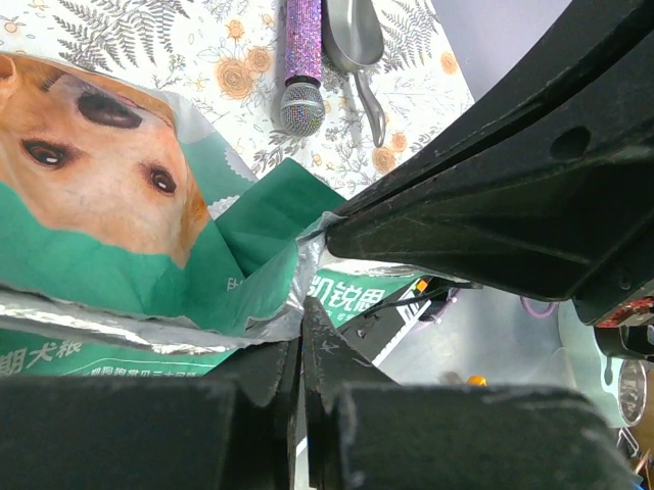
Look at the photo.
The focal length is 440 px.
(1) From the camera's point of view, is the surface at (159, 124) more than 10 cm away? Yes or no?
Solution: yes
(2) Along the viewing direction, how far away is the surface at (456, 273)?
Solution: roughly 14.9 cm
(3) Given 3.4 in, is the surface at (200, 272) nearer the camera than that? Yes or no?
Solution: no
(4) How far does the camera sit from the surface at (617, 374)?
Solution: roughly 82.1 cm
